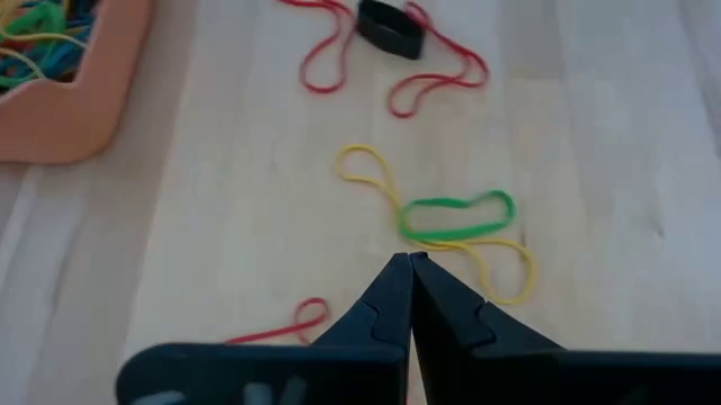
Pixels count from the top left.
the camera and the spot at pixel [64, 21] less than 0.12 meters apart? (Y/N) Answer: N
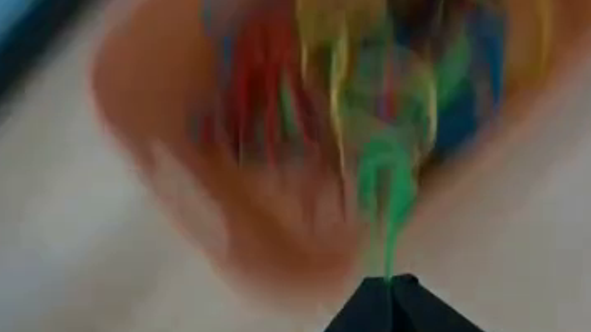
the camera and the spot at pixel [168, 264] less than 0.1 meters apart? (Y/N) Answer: N
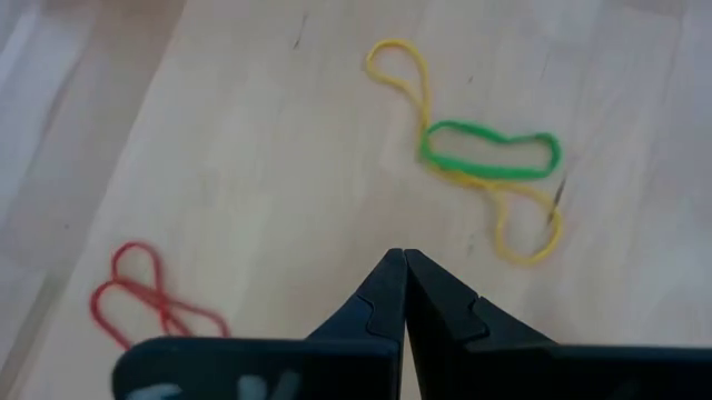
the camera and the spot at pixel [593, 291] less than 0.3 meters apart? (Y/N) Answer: Y
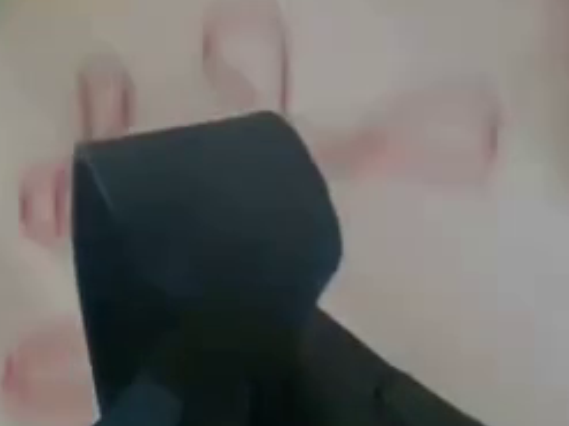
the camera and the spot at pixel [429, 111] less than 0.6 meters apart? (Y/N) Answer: Y
